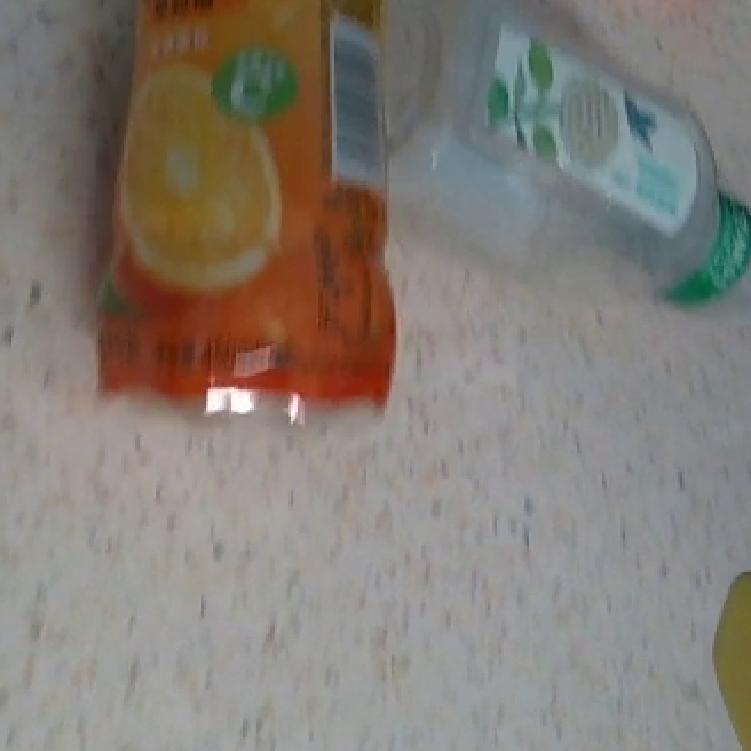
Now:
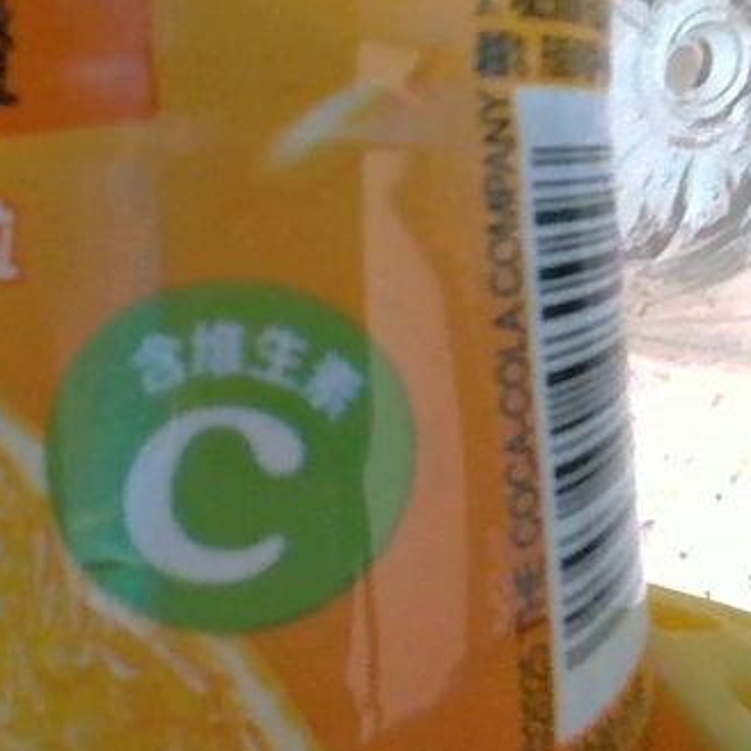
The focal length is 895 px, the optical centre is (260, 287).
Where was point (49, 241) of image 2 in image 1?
[211, 34]
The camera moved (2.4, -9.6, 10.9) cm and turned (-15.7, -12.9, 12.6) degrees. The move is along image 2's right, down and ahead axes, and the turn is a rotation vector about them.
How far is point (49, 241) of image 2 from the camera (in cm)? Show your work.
Same point in image 1: (211, 34)
Lens distortion: small
Corrected for the turn = (211, 34) rotated by (15.7, 12.9, -12.6) degrees = (329, -266)
Disparity in y = -266 − 241 = -507 px
Pixels from centre = -266 − 287 = -553 px
Depth = (focal length × move down − pixels from centre × move ahead) ÷ disparity = (895 × (-9.6) − (-553) × 10.9) ÷ (-507) = (-8592 − (-6027.7)) ÷ (-507) = -2564.3 ÷ (-507) = 5.1 cm
